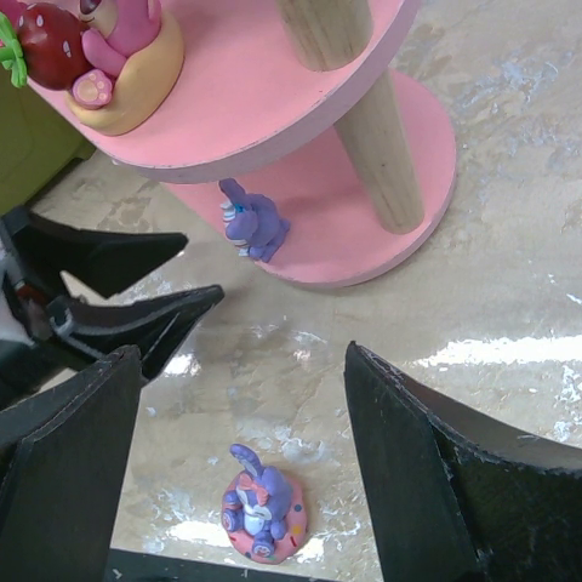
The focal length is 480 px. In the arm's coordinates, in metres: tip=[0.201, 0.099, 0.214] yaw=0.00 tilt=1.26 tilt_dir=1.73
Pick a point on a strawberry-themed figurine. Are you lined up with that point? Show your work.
Strawberry-themed figurine: pixel (108, 49)
Where the gripper would land if it went straight down: (378, 417)
Gap right in the picture ≈ -0.046 m
Gap up in the picture ≈ 0.123 m
Picture right, in the arm's axes = (cos(yaw), sin(yaw)) = (cos(0.00), sin(0.00)) = (1.000, 0.000)
Picture up, in the arm's axes = (-sin(yaw), cos(yaw)) = (0.000, 1.000)
Move = gap right × picture right + gap up × picture up = -0.046 × (1.000, 0.000) + 0.123 × (0.000, 1.000) = (-0.046, 0.123) m
Goal = tip + move = (0.201, 0.099) + (-0.046, 0.123) = (0.155, 0.222) m
Length of the move = √((-0.046)² + 0.123²) = 0.131 m
Lined up (within 0.02 m)? 0.131 ≥ 0.02, so no
